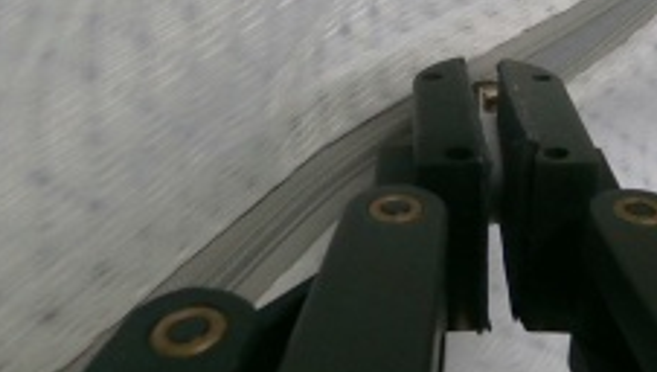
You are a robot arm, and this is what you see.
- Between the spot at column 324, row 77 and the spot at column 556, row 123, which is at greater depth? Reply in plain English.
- The spot at column 324, row 77, by depth.
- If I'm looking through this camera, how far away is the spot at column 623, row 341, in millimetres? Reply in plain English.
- 68 mm from the camera.
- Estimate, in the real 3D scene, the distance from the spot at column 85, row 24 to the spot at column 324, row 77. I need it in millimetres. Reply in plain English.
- It's about 40 mm.
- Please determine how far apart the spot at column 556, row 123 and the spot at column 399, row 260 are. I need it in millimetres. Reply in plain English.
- The distance is about 34 mm.
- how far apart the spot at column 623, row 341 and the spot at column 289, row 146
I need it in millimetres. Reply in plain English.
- Close to 60 mm.
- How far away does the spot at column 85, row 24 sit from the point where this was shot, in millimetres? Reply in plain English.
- Estimated at 110 mm.
